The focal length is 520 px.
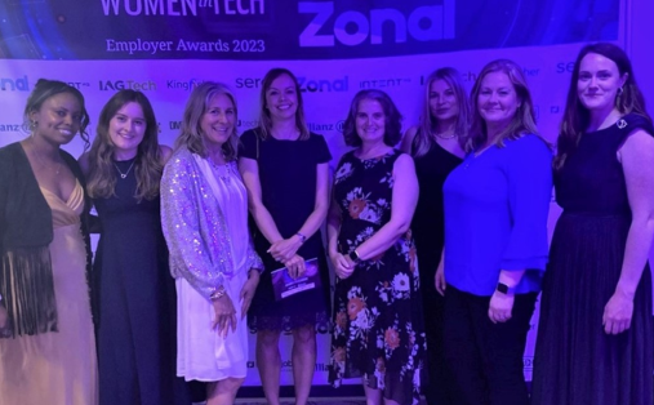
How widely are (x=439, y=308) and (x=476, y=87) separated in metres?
1.04

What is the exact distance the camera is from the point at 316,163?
243 cm

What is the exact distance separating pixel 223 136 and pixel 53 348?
3.64 feet

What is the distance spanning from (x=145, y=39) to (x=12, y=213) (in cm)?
128

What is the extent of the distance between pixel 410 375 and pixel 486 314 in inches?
19.0

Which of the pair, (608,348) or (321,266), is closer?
(608,348)

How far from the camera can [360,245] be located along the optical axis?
7.55 feet

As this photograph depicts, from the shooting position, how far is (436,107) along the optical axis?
2.47m

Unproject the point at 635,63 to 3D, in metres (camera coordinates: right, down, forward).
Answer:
(1.83, -0.82, 3.11)

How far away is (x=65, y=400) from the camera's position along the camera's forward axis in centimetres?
213

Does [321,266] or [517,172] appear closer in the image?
[517,172]

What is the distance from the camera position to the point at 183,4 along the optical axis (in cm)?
286

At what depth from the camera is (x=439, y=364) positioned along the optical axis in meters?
2.50

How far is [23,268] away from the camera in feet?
6.75

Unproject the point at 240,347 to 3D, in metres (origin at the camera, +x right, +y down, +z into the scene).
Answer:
(-0.36, 0.60, 2.14)

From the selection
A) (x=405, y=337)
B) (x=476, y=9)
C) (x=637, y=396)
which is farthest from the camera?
(x=476, y=9)

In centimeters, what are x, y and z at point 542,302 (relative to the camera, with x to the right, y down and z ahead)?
(86, 40, 208)

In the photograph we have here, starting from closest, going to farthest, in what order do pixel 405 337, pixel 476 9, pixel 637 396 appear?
pixel 637 396
pixel 405 337
pixel 476 9

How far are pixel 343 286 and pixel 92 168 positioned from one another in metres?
1.20

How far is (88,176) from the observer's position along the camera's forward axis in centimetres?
219

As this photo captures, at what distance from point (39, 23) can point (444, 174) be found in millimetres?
2283

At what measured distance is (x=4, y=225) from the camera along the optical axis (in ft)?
6.72

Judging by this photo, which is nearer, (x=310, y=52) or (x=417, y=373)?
(x=417, y=373)
